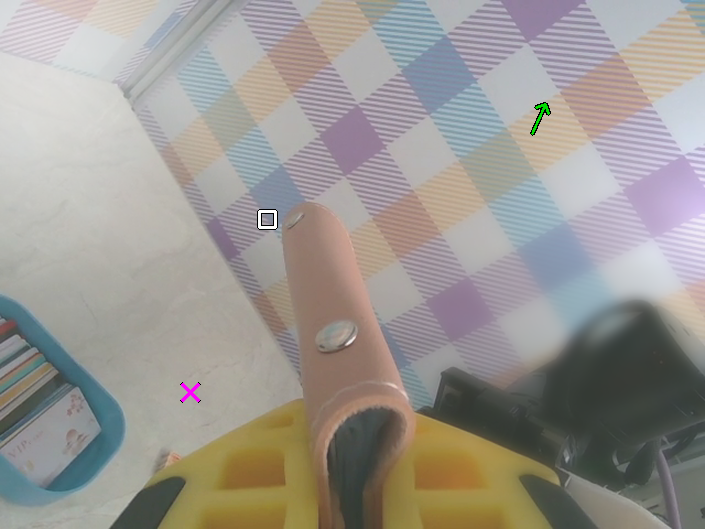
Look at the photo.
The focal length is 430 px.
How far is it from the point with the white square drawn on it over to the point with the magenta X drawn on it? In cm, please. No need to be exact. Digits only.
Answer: 38
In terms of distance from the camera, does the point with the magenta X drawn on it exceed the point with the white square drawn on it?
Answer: No.
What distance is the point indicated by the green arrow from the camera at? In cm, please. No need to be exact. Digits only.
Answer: 66
